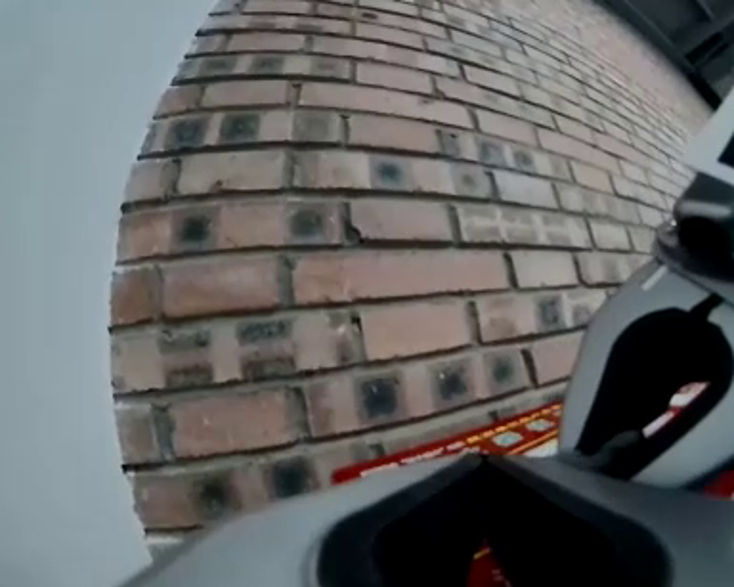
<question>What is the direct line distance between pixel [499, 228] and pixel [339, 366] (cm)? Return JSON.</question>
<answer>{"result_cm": 24.8}</answer>
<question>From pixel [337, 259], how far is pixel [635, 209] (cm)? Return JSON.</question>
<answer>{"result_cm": 57.7}</answer>
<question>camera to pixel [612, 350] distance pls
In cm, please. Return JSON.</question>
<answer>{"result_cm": 9.1}</answer>
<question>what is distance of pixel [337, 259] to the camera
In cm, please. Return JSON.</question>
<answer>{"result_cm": 29.3}</answer>
